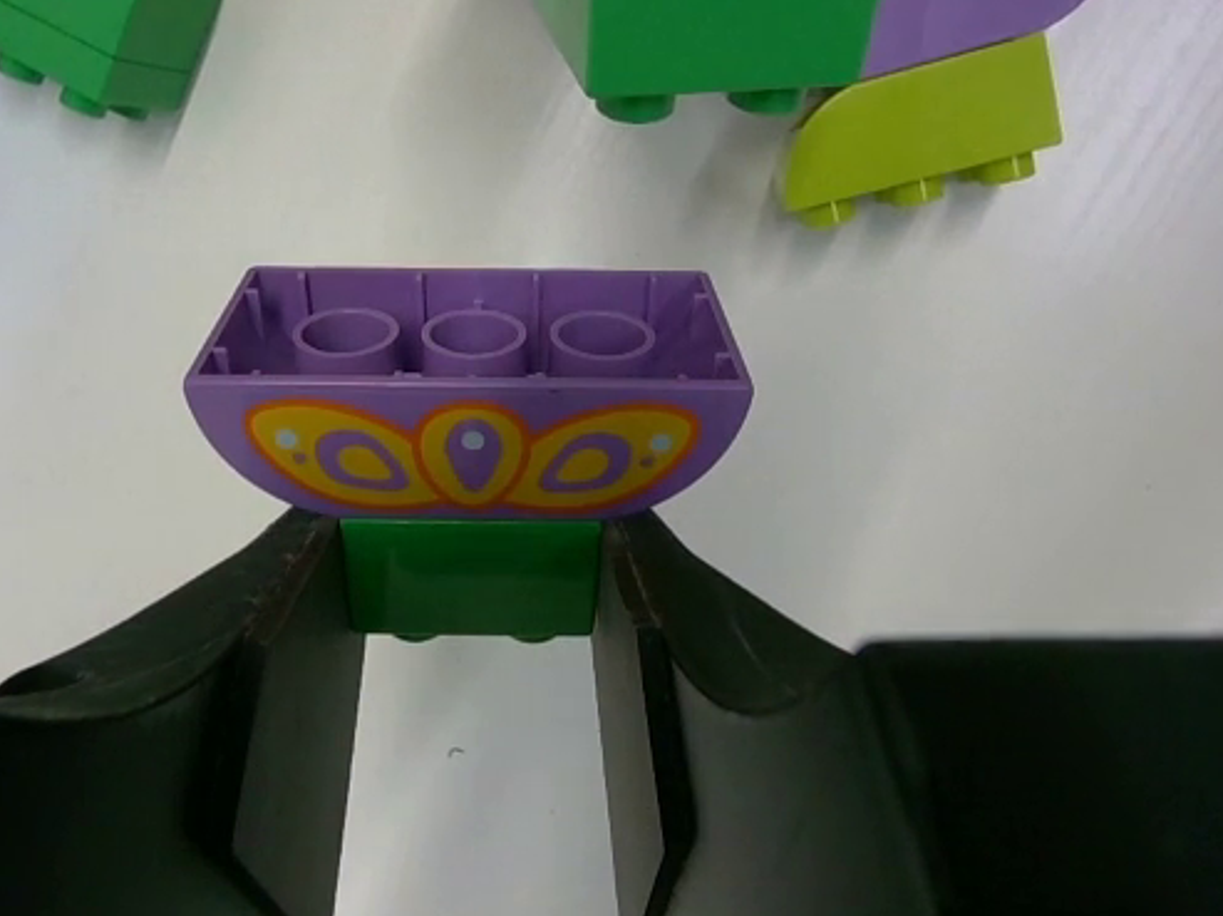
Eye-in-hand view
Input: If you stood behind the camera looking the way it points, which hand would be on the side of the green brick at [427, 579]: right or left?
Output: left
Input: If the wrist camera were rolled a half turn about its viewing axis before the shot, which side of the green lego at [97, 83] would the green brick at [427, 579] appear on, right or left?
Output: left
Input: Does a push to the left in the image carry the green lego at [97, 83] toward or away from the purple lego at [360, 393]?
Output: away from
